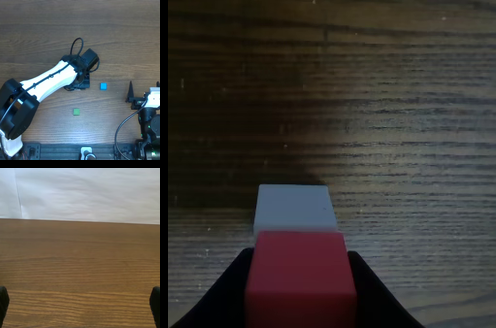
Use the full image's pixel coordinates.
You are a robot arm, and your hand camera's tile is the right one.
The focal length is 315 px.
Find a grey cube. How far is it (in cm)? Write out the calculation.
Pixel: (294, 209)
Endpoints: (255, 210), (331, 205)
Size in pixels = √((331 - 255)² + (210 - 205)²) = 76 px
Physical size ≈ 2.5 cm
Depth = focal length × physical size / size in pixels = 315 × 2.5 / 76 = 10.4 cm
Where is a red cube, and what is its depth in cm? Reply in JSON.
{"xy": [301, 271], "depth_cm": 7.8}
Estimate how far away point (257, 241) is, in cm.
8.9
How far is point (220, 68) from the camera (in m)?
0.101
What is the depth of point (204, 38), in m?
0.098
